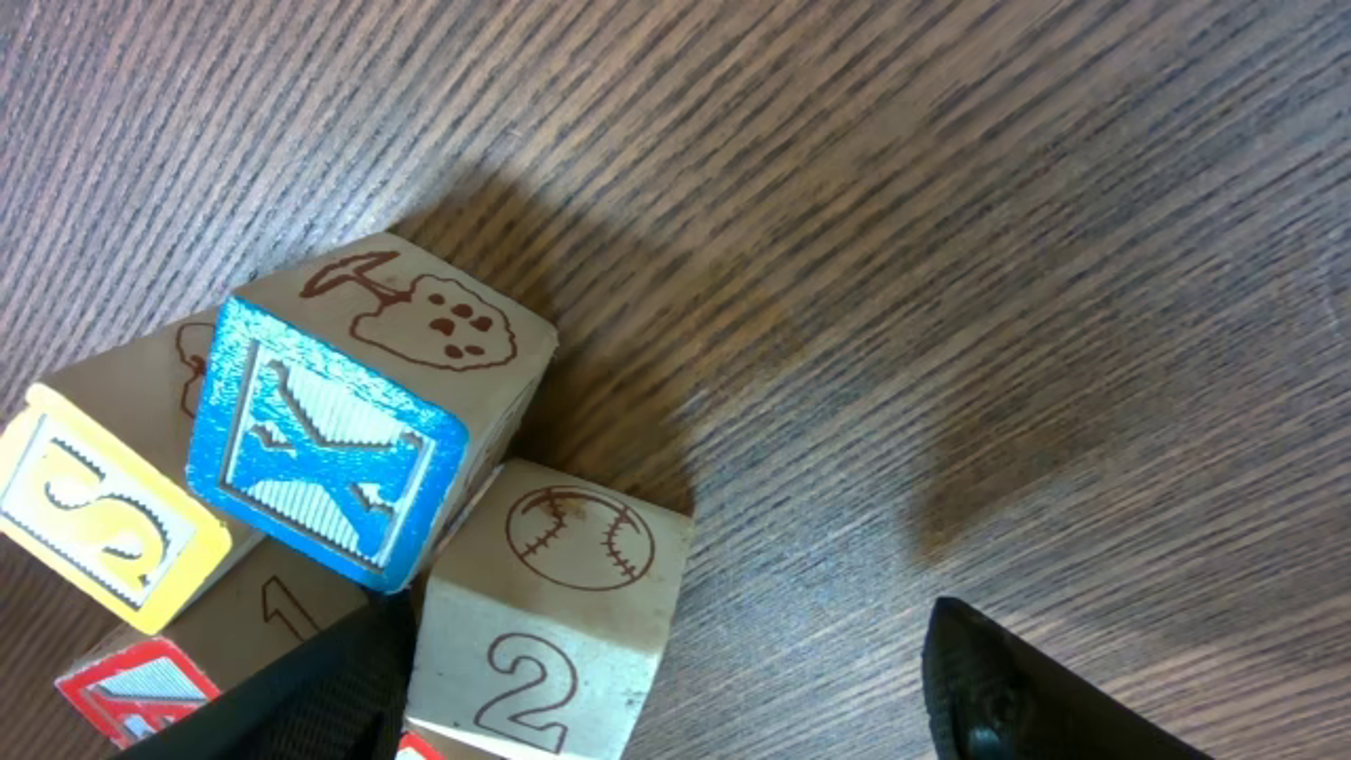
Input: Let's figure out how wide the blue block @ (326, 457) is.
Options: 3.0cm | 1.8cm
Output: 3.0cm
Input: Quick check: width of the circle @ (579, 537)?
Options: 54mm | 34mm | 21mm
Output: 21mm
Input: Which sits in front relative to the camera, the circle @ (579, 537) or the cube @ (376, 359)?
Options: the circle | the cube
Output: the cube
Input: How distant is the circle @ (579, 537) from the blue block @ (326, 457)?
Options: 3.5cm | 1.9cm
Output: 3.5cm
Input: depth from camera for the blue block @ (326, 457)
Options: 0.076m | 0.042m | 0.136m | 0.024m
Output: 0.076m
